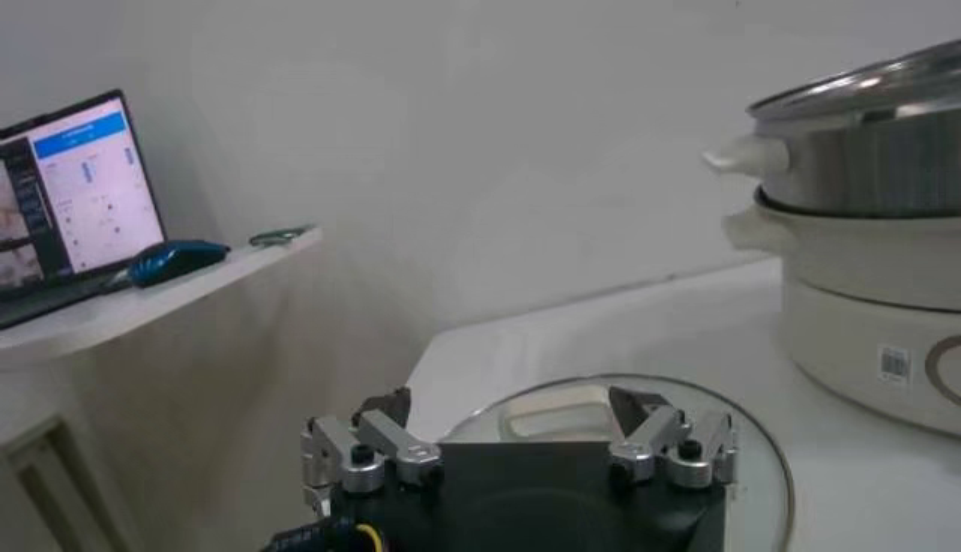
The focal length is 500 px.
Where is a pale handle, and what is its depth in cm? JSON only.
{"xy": [753, 156], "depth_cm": 34.9}
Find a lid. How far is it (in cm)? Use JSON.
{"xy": [559, 411], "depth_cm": 36.7}
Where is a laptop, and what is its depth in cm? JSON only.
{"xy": [78, 206], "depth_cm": 72.5}
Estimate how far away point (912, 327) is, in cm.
29.5
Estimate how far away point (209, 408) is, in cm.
90.3
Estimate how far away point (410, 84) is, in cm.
68.0
